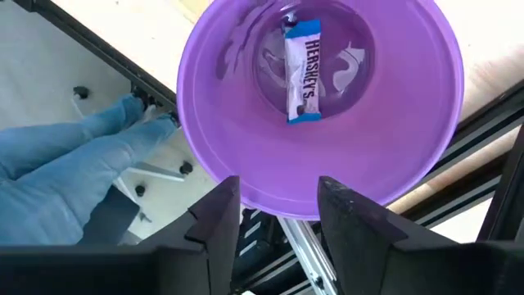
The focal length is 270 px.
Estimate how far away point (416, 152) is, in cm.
15.1
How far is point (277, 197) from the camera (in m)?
0.180
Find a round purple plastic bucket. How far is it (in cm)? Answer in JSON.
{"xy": [409, 164], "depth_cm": 15.2}
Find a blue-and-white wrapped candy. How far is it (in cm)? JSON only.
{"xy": [302, 70], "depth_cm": 22.0}
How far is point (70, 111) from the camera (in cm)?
135.9
